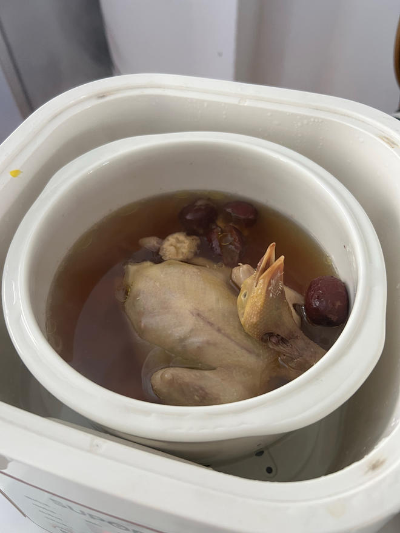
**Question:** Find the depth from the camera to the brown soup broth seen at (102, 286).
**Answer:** 331 mm

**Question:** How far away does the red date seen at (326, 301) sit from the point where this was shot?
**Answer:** 292 mm

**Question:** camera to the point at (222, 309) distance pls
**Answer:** 298 mm

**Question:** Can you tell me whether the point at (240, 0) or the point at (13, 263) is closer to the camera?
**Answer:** The point at (13, 263)

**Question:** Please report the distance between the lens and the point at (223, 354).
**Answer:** 289 mm

